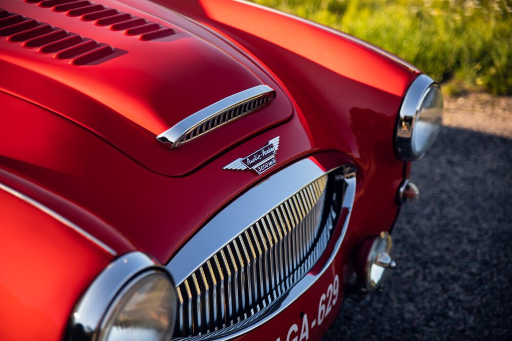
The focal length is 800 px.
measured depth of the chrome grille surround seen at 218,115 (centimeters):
158
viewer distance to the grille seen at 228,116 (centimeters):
161
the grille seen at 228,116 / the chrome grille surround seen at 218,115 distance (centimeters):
3
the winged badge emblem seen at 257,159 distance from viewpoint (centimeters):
158
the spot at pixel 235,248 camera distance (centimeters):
148
